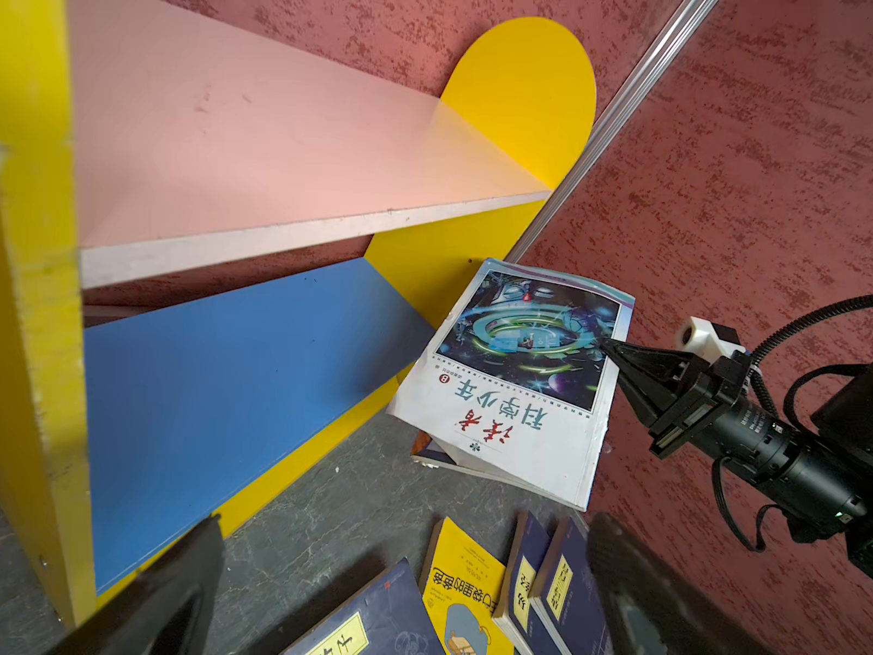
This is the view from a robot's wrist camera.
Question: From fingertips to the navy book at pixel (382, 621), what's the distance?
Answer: About 39.9 centimeters

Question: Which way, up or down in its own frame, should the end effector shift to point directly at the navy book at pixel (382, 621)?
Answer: Down

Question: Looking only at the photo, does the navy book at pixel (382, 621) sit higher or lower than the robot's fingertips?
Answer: Lower

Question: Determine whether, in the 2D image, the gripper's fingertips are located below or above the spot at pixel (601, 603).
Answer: Above

